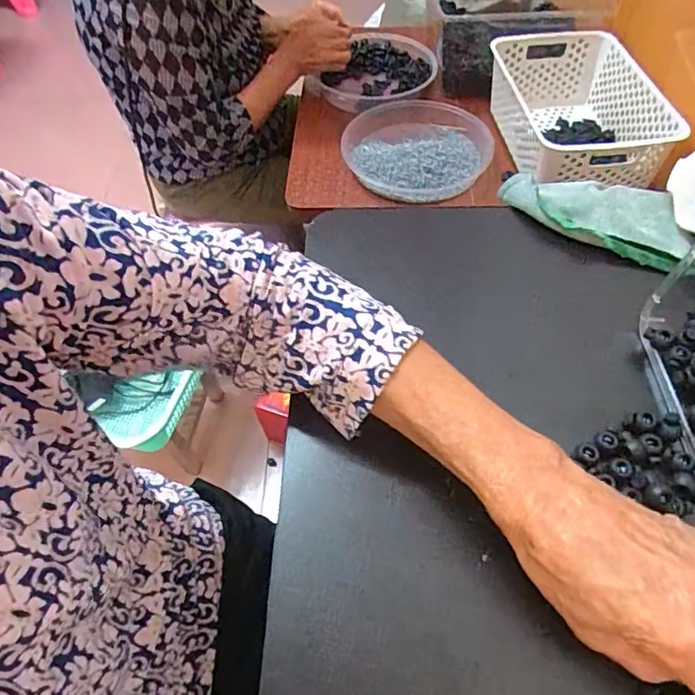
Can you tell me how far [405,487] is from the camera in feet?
1.066

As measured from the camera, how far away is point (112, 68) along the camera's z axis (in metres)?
0.902

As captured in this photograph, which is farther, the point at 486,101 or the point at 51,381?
the point at 486,101

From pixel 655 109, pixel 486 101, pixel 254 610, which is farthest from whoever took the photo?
pixel 486 101

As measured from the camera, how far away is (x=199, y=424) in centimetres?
125.5

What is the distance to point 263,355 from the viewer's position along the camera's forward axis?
0.337 metres

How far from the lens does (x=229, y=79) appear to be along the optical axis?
0.949 metres

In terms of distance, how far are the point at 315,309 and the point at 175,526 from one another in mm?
226

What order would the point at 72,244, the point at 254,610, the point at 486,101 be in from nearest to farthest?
1. the point at 72,244
2. the point at 254,610
3. the point at 486,101

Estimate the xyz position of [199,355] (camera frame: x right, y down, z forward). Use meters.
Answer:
(-0.092, 0.005, 0.334)

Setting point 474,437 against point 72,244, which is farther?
point 474,437

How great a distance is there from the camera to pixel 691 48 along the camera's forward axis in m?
0.883

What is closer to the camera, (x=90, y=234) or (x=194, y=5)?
(x=90, y=234)

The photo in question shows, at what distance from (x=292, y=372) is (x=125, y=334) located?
95mm

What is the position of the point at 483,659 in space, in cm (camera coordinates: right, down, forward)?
(7.1, 16.3, 26.9)

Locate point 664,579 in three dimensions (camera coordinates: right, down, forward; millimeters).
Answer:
(138, 101, 220)

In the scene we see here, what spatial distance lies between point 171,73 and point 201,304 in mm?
710

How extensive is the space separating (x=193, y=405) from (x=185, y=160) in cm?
55.8

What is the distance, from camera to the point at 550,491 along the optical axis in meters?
0.250

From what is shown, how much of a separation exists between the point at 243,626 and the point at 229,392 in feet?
2.707

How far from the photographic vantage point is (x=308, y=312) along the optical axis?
12.26 inches

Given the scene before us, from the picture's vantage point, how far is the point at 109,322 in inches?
10.38

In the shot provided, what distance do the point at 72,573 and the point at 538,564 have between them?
0.229 m
